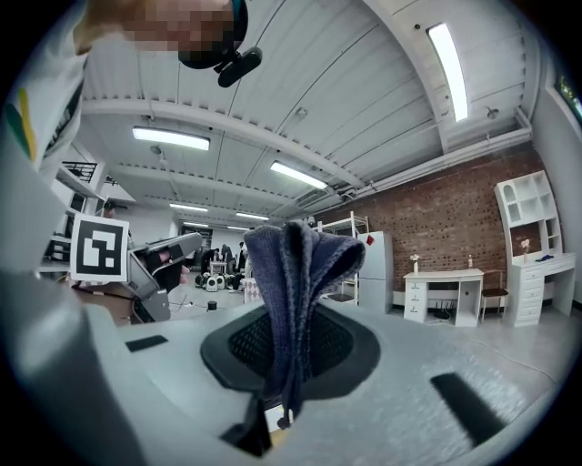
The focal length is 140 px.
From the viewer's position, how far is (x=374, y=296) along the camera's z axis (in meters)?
2.159

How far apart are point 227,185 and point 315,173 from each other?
7.263 ft

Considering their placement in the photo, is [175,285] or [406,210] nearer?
[175,285]

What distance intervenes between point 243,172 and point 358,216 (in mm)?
2985

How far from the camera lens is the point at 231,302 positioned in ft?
9.027

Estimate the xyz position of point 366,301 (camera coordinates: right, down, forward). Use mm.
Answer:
(1429, 1387, 2252)

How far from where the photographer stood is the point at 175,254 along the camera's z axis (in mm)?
163

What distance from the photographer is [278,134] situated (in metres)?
1.869

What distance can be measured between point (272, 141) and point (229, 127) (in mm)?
631

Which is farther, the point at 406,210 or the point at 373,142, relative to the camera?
the point at 406,210

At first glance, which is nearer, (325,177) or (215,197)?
(325,177)

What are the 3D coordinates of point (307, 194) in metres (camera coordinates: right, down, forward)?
(0.443, -0.985, 3.783)

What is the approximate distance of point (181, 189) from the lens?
131.42 inches

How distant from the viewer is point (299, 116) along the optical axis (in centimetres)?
154.5

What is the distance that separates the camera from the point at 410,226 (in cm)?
222.9

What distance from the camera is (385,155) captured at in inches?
83.05

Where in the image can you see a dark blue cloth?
(293, 265)

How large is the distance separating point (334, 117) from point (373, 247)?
2.220 m
